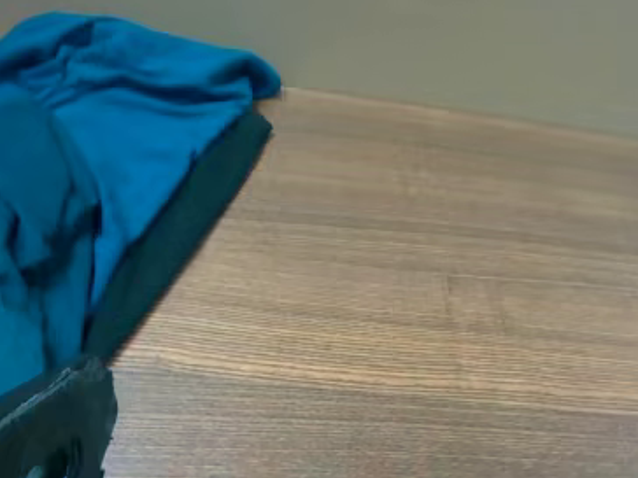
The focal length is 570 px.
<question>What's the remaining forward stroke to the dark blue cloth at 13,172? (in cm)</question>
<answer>Looks like 23.1 cm.</answer>
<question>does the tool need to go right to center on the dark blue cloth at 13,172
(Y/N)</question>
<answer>N</answer>
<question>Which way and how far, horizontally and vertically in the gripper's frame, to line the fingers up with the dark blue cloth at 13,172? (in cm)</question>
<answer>Move 22.6 cm left and 7.1 cm down.</answer>
